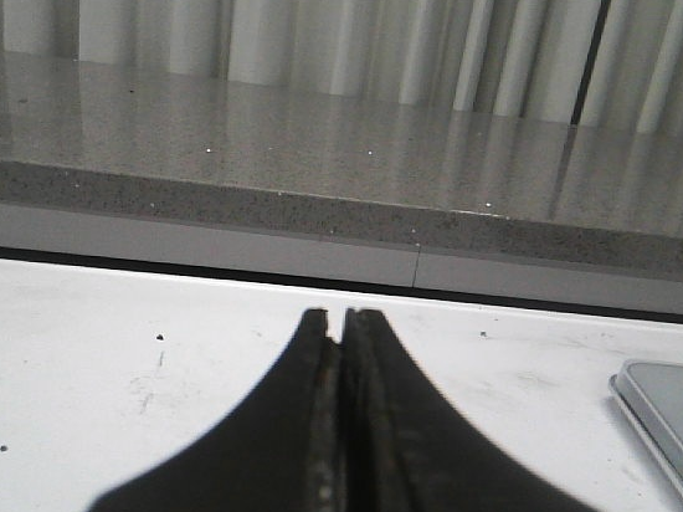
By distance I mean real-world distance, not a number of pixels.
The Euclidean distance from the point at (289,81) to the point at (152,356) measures 81 centimeters.
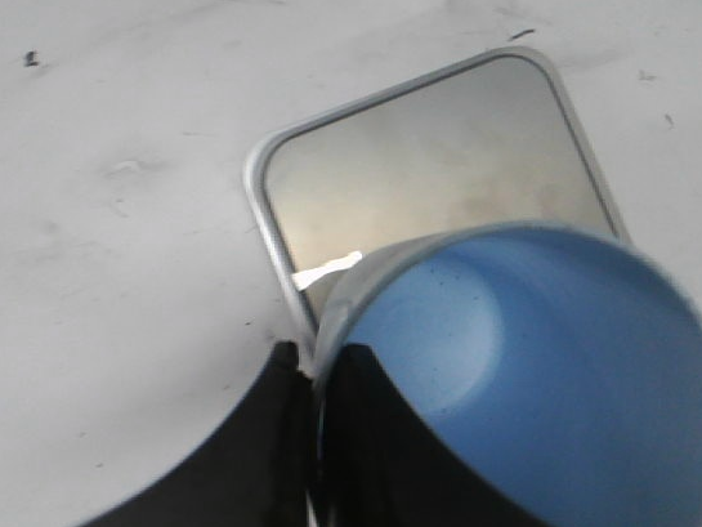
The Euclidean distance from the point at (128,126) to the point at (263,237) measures 8 centimeters.
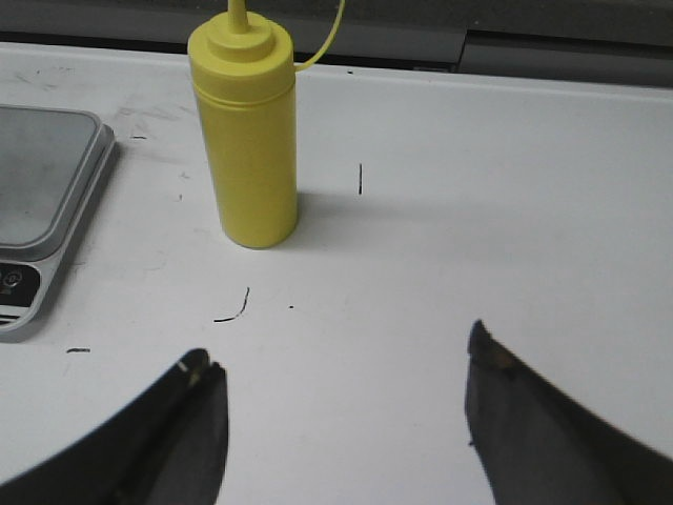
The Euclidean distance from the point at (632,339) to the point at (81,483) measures 41 centimeters.
